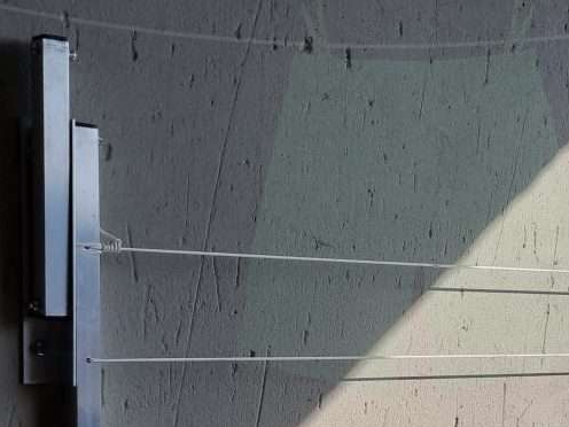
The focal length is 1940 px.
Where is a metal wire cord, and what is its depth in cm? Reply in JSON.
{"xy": [406, 264], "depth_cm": 292.8}
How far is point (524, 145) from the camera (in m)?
3.054
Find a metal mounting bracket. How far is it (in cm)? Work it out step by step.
Pixel: (47, 215)
Opposite edges: (45, 383), (47, 35)
Apparent size = √((47 − 45)² + (383 − 35)²) = 348 px
Physical size ≈ 45.3 cm
Distance = focal length × physical size / apparent size = 1940 × 45.3 / 348 = 252.5 cm
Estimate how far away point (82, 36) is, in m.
2.560
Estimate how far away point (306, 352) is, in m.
2.857
